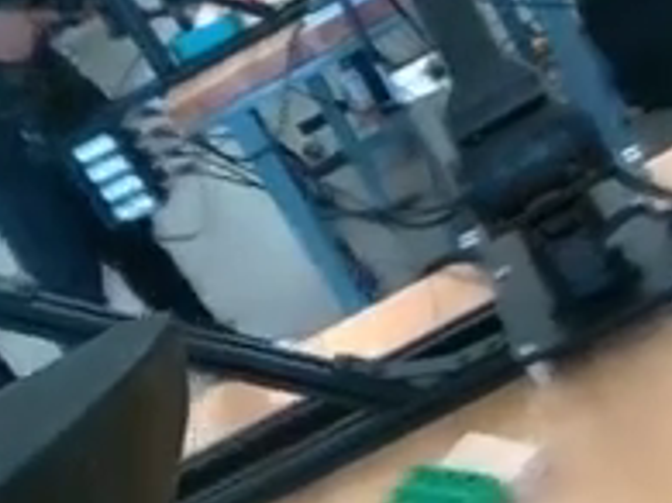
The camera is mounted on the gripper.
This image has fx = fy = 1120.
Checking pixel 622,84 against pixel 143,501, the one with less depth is pixel 143,501.
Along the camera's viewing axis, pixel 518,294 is 72.5 cm out.
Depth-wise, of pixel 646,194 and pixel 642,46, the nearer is pixel 646,194.
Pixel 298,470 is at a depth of 72.9 cm.
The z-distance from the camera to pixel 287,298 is 279.2 cm.
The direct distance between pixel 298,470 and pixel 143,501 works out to 64.6 cm.
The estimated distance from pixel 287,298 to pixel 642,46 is 105.6 cm.
